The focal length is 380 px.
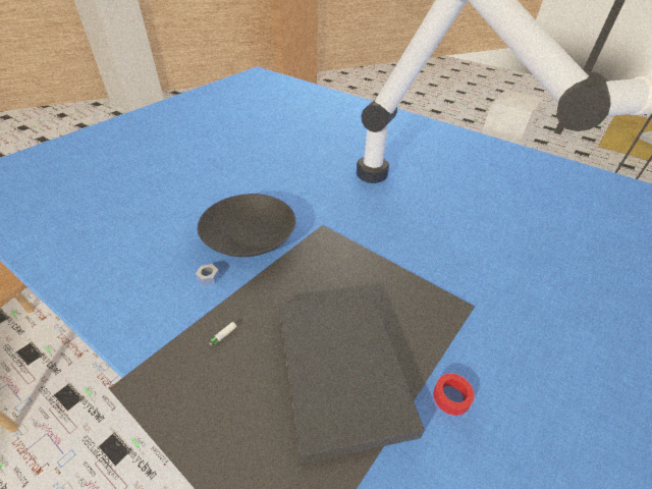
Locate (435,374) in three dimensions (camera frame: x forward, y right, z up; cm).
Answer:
(53.3, 15.4, -18.2)

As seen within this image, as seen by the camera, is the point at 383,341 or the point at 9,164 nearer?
the point at 383,341

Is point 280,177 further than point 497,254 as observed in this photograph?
Yes

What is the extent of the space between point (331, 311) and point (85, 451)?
1.18m

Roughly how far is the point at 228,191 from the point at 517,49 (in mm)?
600

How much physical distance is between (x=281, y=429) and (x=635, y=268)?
692mm

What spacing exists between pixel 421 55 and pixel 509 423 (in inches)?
23.84

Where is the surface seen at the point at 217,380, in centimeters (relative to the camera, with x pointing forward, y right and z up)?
(51.5, -14.7, -18.5)

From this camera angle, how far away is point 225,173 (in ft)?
2.95

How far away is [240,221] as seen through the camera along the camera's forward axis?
0.76m

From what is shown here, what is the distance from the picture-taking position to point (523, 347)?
568 mm

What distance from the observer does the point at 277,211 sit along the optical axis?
2.501ft

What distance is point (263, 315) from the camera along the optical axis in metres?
0.60

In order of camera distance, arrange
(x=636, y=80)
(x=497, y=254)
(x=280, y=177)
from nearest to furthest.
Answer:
(x=636, y=80), (x=497, y=254), (x=280, y=177)

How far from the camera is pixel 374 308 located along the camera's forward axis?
0.58 meters

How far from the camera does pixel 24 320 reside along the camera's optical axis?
1599mm

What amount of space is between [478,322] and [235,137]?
2.547ft

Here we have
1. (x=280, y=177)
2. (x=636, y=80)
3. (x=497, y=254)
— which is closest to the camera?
(x=636, y=80)

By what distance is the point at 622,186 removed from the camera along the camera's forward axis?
90.5 centimetres

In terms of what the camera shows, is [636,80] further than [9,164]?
No

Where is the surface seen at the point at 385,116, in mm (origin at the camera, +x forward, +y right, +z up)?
(772, 121, 260)

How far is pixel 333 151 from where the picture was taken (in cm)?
99.4

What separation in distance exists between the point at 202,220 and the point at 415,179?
1.627 feet
